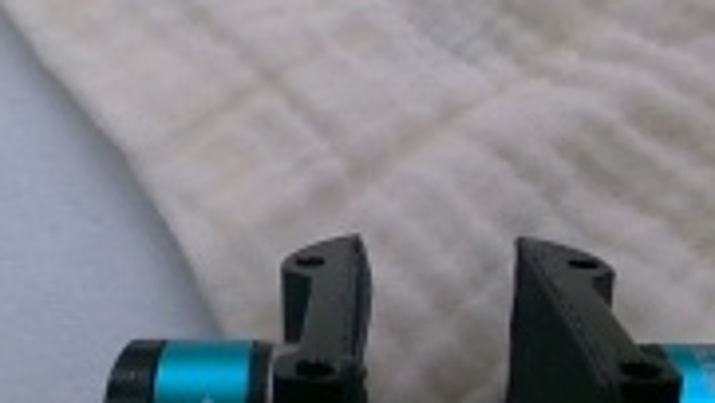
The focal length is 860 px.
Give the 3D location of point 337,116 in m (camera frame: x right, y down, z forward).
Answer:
(-0.003, -0.013, 0.130)

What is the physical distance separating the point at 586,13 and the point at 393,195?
1.99 inches

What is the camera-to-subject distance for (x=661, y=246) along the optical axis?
0.102m

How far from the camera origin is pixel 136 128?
13.3 cm

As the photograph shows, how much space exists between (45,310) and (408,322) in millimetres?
51

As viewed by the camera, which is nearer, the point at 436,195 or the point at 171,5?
the point at 436,195

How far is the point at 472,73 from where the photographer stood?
4.94 inches

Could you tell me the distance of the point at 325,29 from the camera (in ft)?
0.470

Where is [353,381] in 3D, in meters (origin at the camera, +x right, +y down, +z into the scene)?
(0.000, 0.015, 0.070)

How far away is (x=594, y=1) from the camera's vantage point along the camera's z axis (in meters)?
0.136

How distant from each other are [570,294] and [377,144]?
0.038 m

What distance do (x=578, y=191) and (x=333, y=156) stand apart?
32mm

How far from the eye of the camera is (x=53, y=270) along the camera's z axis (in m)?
0.118

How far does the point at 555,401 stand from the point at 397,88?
60 millimetres

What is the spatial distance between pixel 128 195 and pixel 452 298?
5.4 cm

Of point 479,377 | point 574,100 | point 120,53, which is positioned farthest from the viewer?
point 120,53

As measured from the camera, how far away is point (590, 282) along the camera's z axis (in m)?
0.086

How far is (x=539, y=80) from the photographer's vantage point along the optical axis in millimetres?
123

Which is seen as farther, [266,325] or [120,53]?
[120,53]

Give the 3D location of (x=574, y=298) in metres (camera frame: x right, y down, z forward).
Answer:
(0.021, 0.009, 0.083)

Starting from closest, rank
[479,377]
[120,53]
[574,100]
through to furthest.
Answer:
[479,377], [574,100], [120,53]

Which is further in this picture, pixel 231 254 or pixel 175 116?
pixel 175 116

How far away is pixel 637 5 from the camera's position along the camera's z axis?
0.442 feet
